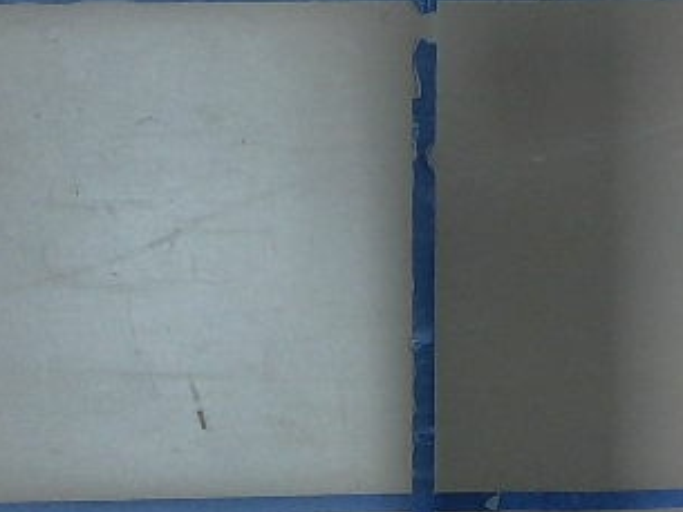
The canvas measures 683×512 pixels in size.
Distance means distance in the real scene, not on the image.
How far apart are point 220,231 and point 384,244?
0.07m

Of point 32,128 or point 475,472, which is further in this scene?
point 475,472

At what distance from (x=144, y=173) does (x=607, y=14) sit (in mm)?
212

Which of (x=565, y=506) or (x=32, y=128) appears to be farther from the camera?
(x=565, y=506)

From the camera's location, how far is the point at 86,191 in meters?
0.46

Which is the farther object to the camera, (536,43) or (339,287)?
(339,287)

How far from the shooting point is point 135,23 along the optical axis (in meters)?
0.44

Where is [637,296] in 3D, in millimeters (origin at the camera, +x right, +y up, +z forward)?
(135, -18, 469)

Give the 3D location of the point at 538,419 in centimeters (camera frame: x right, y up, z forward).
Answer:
(9.2, -7.6, 48.6)

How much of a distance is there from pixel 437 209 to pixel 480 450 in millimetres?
119

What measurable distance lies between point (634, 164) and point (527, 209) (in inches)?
2.01

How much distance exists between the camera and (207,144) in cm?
45.4

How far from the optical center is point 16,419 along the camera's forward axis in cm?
49.1

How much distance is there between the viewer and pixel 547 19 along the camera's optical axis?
0.44 meters

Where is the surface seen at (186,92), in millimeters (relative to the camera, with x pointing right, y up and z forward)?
(-66, 71, 448)

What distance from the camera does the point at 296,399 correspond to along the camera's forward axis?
0.49 m

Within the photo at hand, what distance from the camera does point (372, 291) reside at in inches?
18.54

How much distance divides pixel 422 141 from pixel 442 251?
0.167 feet

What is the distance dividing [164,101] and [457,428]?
201 millimetres

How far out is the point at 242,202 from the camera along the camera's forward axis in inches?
18.14

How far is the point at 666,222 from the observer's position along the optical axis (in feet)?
1.51
